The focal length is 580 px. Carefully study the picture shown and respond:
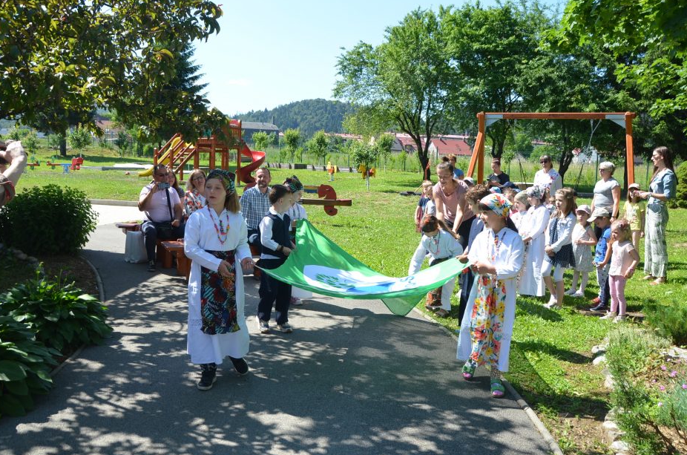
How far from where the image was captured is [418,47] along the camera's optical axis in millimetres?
35991

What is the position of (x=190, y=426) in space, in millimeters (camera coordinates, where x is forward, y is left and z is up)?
(4808, 1255, -1629)

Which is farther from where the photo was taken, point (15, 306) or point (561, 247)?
point (561, 247)

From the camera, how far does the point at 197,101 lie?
24.3 ft

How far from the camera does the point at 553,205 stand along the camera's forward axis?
979 centimetres

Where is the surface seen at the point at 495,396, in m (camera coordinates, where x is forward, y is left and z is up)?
(5.54, -1.45, -1.60)

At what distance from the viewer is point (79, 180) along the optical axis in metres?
29.8

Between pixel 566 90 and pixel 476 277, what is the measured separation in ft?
99.0

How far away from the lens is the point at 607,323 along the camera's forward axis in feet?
25.0

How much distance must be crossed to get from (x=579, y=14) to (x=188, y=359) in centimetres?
721

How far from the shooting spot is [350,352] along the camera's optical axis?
673 centimetres

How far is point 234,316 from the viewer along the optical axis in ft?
18.3

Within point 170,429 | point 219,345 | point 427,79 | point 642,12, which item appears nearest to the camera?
point 170,429

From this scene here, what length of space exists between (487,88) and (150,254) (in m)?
29.2

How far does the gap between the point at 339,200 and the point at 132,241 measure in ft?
23.1

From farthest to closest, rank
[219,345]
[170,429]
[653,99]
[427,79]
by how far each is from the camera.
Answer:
[427,79]
[653,99]
[219,345]
[170,429]

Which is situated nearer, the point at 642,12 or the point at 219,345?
the point at 219,345

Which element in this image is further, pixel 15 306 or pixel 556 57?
pixel 556 57

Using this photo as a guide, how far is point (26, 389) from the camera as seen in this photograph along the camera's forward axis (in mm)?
4940

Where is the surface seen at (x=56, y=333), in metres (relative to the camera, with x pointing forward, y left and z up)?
(6.20, 3.03, -1.12)

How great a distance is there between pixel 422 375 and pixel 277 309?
2216 mm

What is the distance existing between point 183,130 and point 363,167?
97.8 feet

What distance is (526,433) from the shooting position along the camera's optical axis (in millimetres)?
4831
